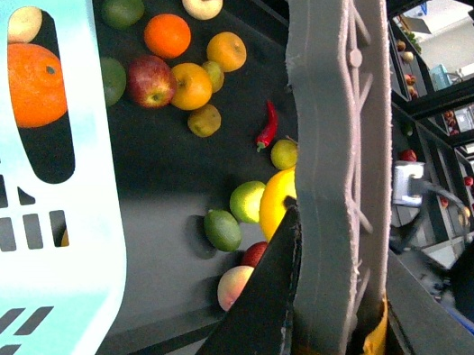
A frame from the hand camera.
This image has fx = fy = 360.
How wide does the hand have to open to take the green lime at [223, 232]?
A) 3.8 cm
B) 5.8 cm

B)

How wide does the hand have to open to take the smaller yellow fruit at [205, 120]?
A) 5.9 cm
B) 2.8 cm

A)

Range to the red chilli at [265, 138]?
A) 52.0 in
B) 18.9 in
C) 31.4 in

C)

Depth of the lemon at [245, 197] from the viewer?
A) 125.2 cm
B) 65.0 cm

B)

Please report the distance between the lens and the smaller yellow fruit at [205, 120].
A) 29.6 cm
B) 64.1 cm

B)

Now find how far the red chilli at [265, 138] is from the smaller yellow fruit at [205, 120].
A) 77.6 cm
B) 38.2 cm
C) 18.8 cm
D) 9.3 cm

C)

